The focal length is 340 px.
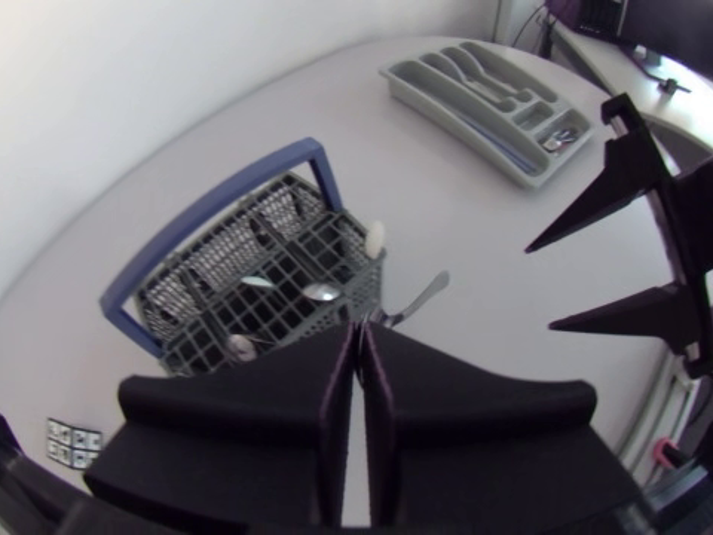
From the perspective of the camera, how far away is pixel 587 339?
0.35m

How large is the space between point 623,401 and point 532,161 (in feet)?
1.31

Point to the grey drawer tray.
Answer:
[449, 109]

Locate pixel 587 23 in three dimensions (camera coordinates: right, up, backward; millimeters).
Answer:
(856, 873, -765)

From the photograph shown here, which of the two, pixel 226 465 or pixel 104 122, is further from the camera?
pixel 104 122

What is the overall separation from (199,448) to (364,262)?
259mm

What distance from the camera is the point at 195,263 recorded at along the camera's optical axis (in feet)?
1.01

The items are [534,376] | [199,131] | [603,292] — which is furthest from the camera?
[199,131]

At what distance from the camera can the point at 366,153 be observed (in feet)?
1.70

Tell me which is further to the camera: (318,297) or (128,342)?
(128,342)

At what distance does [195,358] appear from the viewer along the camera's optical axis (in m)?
0.26

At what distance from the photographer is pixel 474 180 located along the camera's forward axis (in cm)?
48.2

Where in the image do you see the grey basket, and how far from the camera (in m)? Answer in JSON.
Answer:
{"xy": [217, 303], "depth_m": 0.280}

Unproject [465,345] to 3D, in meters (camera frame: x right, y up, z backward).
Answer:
(0.125, -0.091, -0.368)

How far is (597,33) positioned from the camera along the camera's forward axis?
2.590 feet

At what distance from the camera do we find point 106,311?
0.598 feet

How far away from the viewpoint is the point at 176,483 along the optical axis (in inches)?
1.21

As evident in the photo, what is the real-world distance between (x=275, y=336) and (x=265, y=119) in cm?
46.8

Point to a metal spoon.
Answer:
(422, 297)

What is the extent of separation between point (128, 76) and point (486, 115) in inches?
25.43
